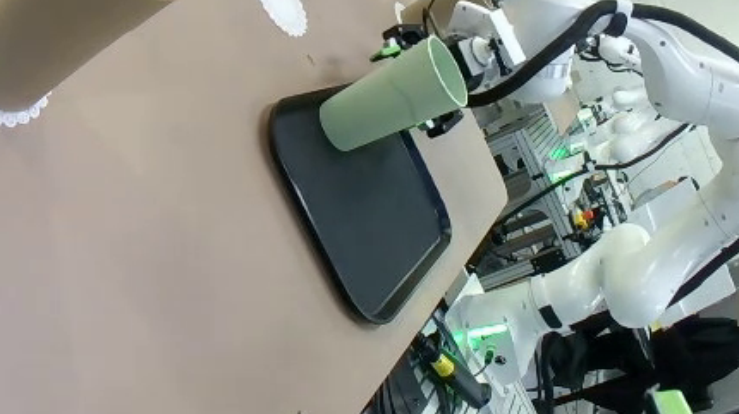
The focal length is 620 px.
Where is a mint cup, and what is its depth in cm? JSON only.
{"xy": [418, 86], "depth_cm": 64.7}
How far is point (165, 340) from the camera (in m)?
0.39
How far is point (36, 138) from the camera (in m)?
0.35
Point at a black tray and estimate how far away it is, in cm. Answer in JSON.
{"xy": [368, 201], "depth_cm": 74.0}
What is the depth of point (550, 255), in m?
2.81
